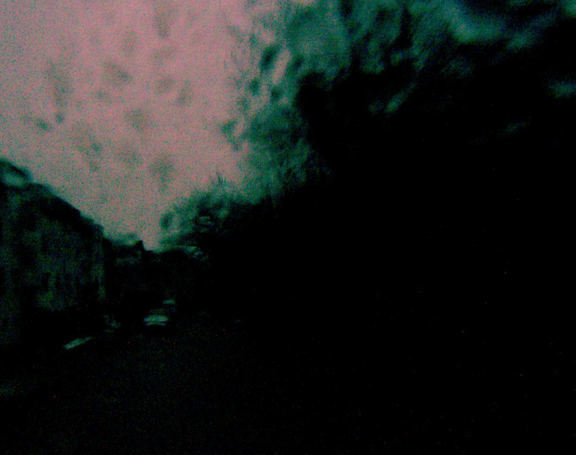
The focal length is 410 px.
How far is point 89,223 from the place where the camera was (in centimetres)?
3825

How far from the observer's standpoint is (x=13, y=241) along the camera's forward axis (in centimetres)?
2042

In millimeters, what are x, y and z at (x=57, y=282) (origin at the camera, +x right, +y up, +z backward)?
(-18724, -3723, -27331)

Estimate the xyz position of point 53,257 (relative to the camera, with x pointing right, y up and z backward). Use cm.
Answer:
(-1853, -182, -2687)

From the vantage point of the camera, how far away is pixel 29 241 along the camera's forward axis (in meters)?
22.9

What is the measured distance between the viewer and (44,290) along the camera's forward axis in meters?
24.5

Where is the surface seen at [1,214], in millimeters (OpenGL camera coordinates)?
(-16283, 1012, -19372)

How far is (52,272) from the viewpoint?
87.2 feet

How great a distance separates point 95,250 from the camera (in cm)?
3976

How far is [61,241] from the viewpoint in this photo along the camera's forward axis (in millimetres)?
29031

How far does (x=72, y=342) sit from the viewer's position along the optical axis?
14.6m

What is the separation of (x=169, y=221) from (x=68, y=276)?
42848 mm

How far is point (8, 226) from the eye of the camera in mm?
20079
